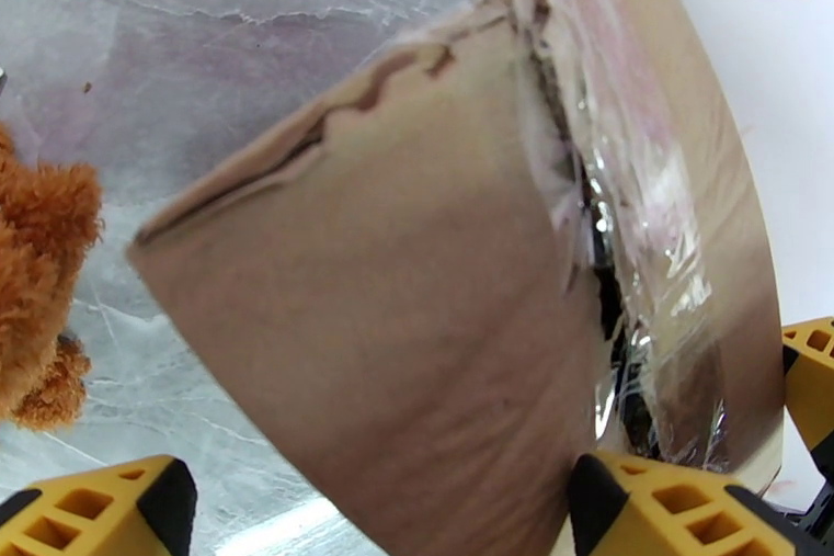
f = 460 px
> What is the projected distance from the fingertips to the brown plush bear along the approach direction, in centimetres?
Estimated 2.0 centimetres.
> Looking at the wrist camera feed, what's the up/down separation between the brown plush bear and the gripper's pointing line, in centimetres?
Shift 3.9 centimetres up to line up.
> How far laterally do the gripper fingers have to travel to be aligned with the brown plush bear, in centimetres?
I'd say 10.1 centimetres left.
